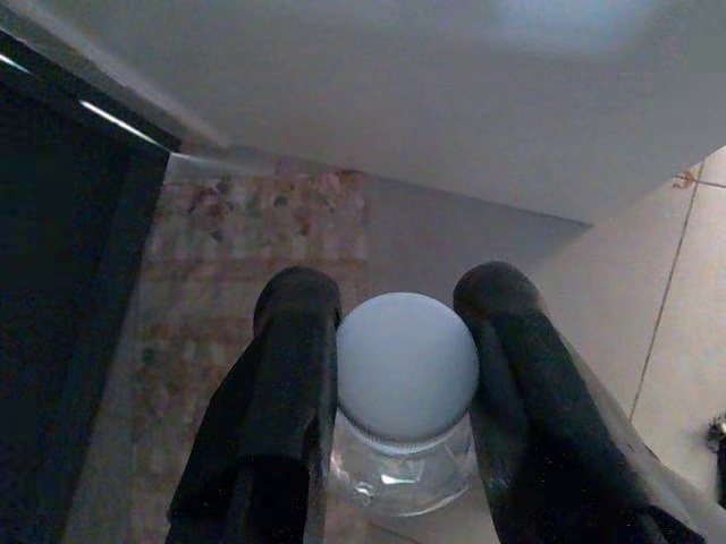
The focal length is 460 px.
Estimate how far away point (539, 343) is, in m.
0.069
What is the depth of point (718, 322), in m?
0.577
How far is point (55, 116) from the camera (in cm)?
56.8
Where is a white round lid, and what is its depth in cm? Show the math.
Location: (406, 350)
Endpoints: (407, 292), (407, 441)
Span in pixels = 441 - 292 = 149 px
Physical span ~ 2.7 cm
Depth = focal length * physical span / span in pixels = 460 * 2.7 / 149 = 8.3 cm
